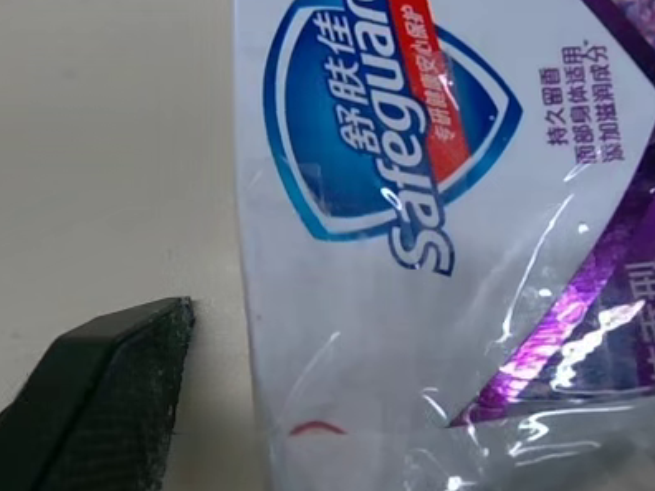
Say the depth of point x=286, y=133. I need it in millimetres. 80
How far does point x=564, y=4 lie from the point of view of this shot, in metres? 0.083
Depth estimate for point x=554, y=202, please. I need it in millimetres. 75
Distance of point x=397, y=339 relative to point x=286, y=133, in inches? 1.1
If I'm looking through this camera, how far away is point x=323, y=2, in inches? 3.3
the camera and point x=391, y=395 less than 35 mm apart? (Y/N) N
